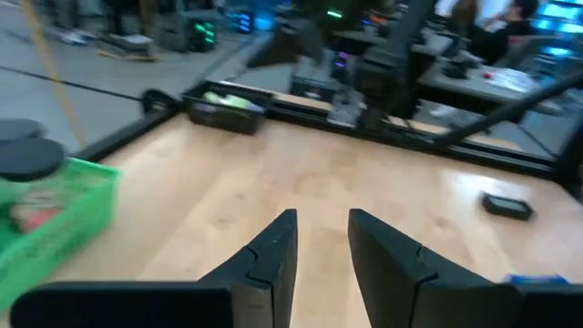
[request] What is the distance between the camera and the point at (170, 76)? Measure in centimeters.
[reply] around 315.8 centimeters
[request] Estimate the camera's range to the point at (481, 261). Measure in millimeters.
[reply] around 337 millimeters
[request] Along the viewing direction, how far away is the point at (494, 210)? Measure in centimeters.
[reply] around 42.3 centimeters
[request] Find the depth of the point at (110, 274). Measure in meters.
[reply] around 0.257 meters
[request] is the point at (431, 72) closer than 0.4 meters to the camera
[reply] no
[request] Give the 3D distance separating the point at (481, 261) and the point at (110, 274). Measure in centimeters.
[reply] around 38.6 centimeters
